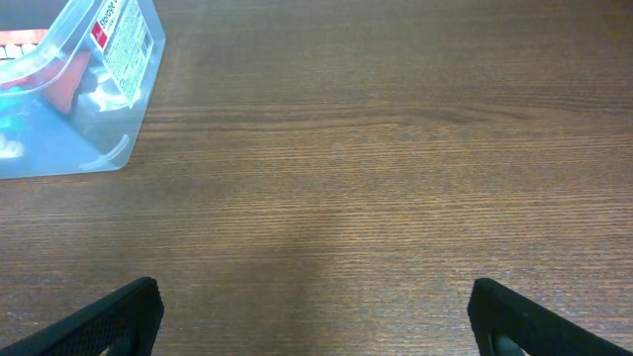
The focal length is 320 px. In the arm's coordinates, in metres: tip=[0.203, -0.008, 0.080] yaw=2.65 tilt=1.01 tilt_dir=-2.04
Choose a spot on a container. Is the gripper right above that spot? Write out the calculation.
Container: pixel (77, 79)
Going straight down, the gripper lands at: (317, 337)
Gap right in the image ~ -0.144 m
Gap up in the image ~ 0.128 m
Image right, in the arm's axes = (cos(yaw), sin(yaw)) = (cos(2.65), sin(2.65)) = (-0.882, 0.472)
Image up, in the arm's axes = (-sin(yaw), cos(yaw)) = (-0.472, -0.882)
Move = gap right * image right + gap up * image up = -0.144 * (-0.882, 0.472) + 0.128 * (-0.472, -0.882) = (0.067, -0.181) m
Goal = tip + move = (0.203, -0.008) + (0.067, -0.181) = (0.270, -0.189) m
Distance to move = sqrt(0.067**2 + (-0.181)**2) = 0.193 m
Lined up (within 0.02 m)? 0.193 >= 0.02, so no
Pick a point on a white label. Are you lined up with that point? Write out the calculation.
White label: pixel (131, 45)
Going straight down, the gripper lands at: (317, 337)
Gap right in the image ~ -0.143 m
Gap up in the image ~ 0.193 m
Image right, in the arm's axes = (cos(yaw), sin(yaw)) = (cos(2.65), sin(2.65)) = (-0.882, 0.472)
Image up, in the arm's axes = (-sin(yaw), cos(yaw)) = (-0.472, -0.882)
Move = gap right * image right + gap up * image up = -0.143 * (-0.882, 0.472) + 0.193 * (-0.472, -0.882) = (0.035, -0.238) m
Goal = tip + move = (0.203, -0.008) + (0.035, -0.238) = (0.238, -0.246) m
Distance to move = sqrt(0.035**2 + (-0.238)**2) = 0.241 m
Lined up (within 0.02 m)? 0.241 >= 0.02, so no
